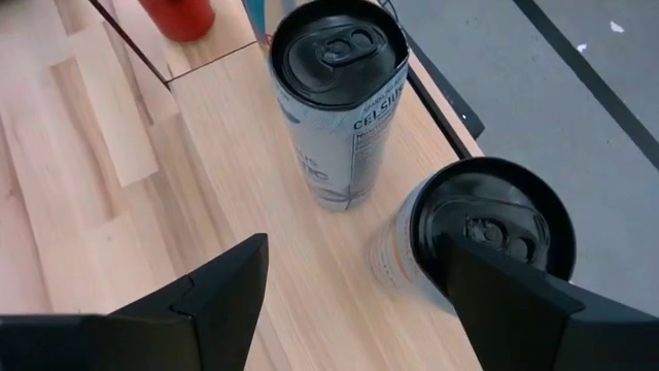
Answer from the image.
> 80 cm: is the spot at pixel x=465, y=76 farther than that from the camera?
yes
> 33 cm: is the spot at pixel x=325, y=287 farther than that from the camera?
no
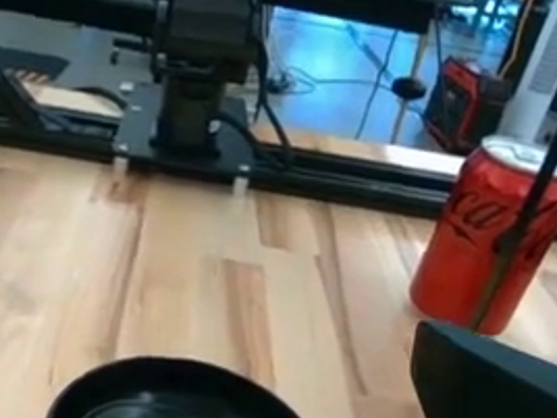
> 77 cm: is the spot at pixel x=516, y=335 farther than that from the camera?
no
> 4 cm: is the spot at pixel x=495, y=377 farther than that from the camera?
yes
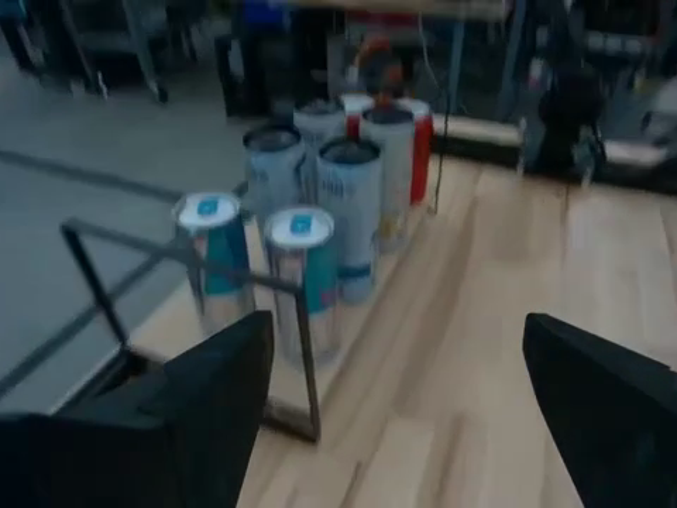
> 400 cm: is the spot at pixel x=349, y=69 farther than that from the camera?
no
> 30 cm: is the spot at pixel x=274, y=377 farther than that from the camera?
yes
